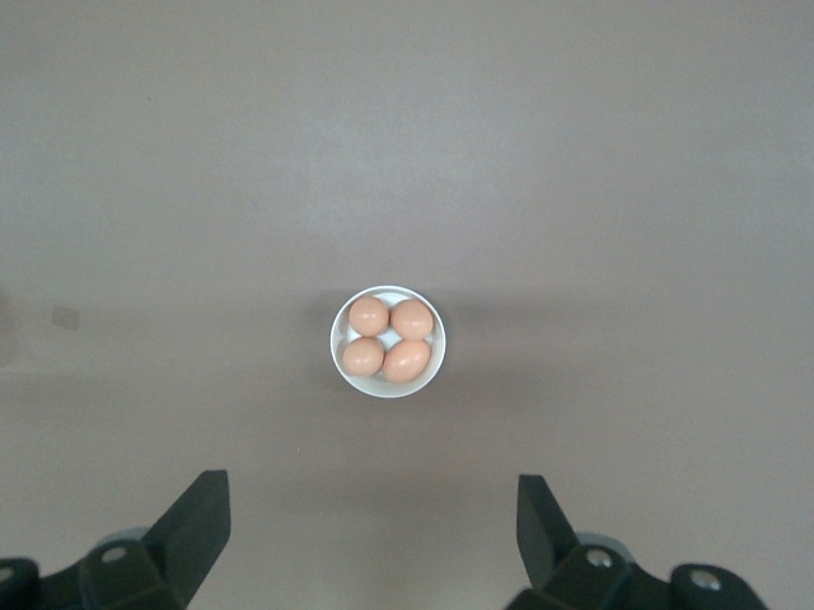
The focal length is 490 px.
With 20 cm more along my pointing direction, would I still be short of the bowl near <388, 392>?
Yep
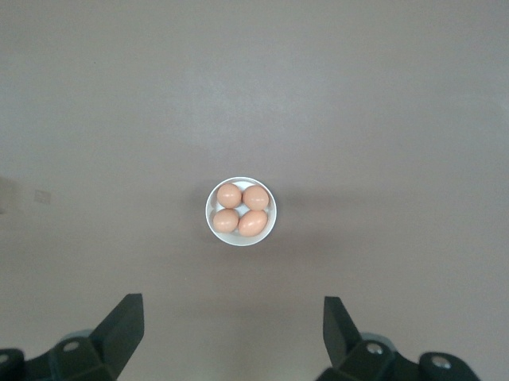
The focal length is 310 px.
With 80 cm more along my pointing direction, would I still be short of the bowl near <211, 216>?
Nope
